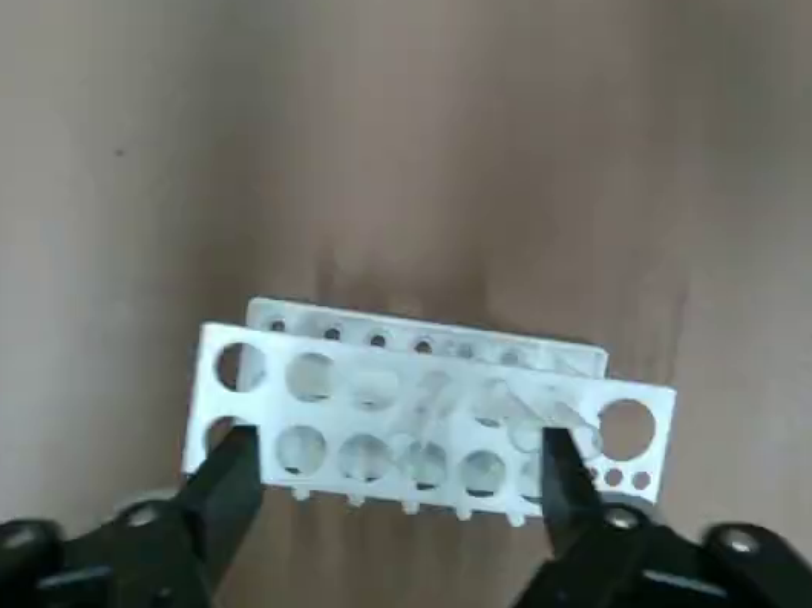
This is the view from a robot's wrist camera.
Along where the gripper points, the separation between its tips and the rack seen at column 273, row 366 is 10.8 centimeters.
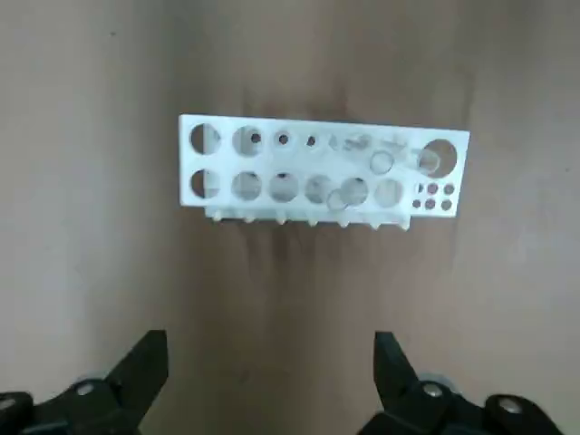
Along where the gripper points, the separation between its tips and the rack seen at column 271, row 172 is 12.5 centimeters.
